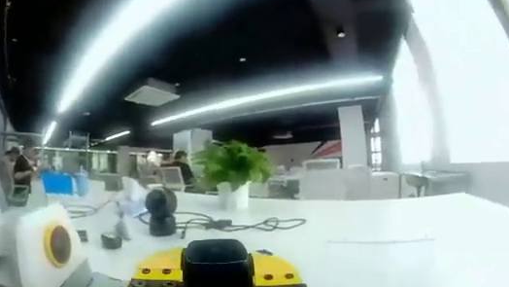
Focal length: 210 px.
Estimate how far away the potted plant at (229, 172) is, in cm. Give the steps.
Actual size ≈ 25.2 cm
Edges: (213, 187), (257, 149)
Size in pixels = sqrt((257 - 213)^2 + (187 - 149)^2) = 58 px
Distance from the camera = focal length * actual size / size in pixels = 210 * 25.2 / 58 = 91.2 cm
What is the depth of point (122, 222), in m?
0.496
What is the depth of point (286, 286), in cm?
6.8
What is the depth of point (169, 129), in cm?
520.9
